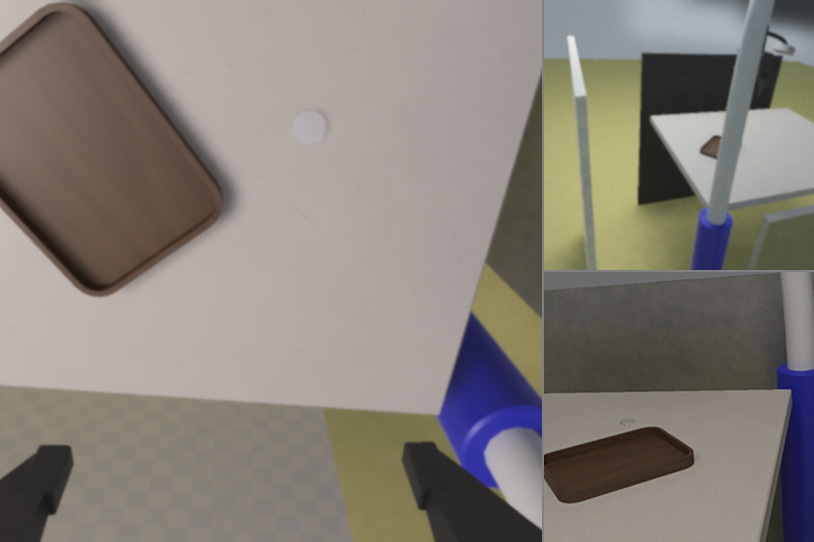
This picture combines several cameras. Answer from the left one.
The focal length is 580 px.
Prompt: Estimate the real-world distance between the tray @ x=76, y=150 and the point at x=90, y=301. A rough figure will do.
Response: roughly 11 centimeters

Prompt: What's the camera depth reading for the tray @ x=76, y=150? A rough figure will do.
Response: roughly 38 centimeters

Prompt: How far does the camera sit from the point at x=110, y=524? A rough figure will do.
Response: roughly 73 centimeters

Prompt: From this vantage point, how far off is the point at x=27, y=311? A rough figure will do.
Response: roughly 43 centimeters

